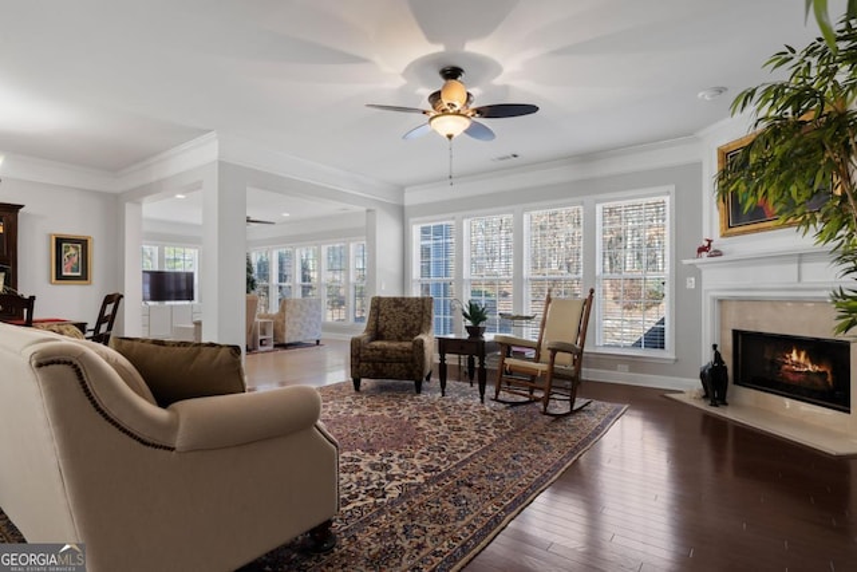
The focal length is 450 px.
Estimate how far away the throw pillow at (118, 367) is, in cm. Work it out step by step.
Edges: (85, 340), (157, 406)
True size ~ 30.8 cm
Size in pixels = sqrt((157 - 85)**2 + (406 - 340)**2) = 98 px
Distance = focal length * true size / size in pixels = 450 * 30.8 / 98 = 141.4 cm
